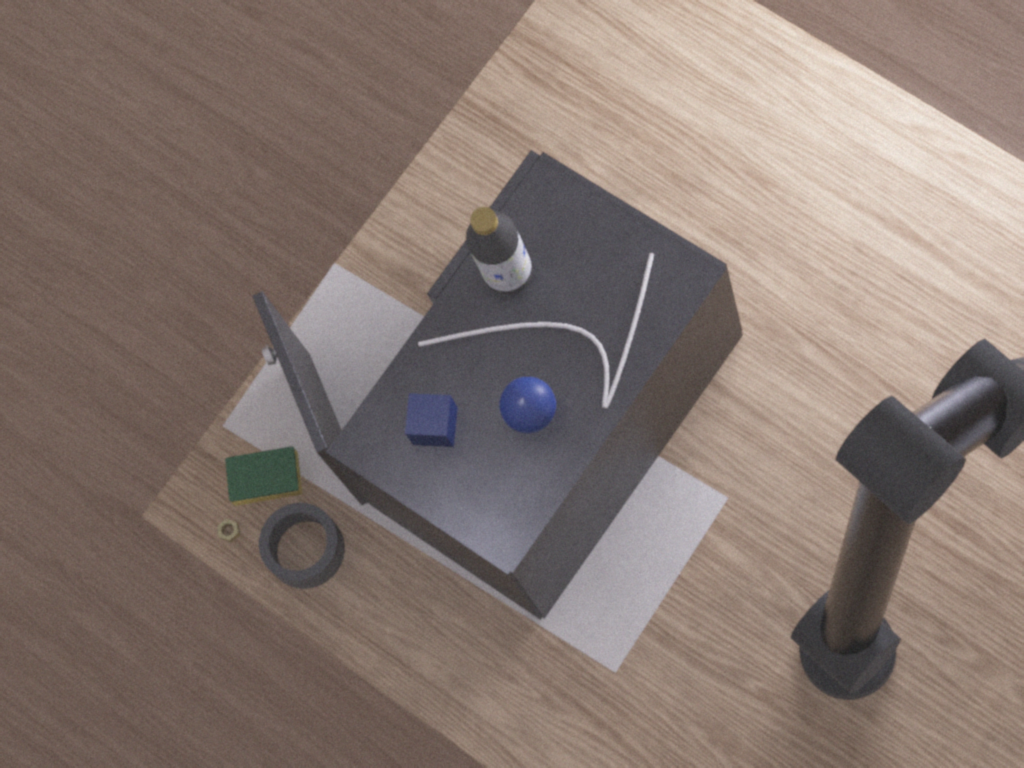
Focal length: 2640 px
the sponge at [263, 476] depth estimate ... 3.42 m.
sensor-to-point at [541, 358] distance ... 3.16 m.
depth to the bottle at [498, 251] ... 3.06 m.
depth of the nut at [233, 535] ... 3.42 m.
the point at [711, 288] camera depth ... 3.15 m.
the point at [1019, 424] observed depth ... 2.81 m.
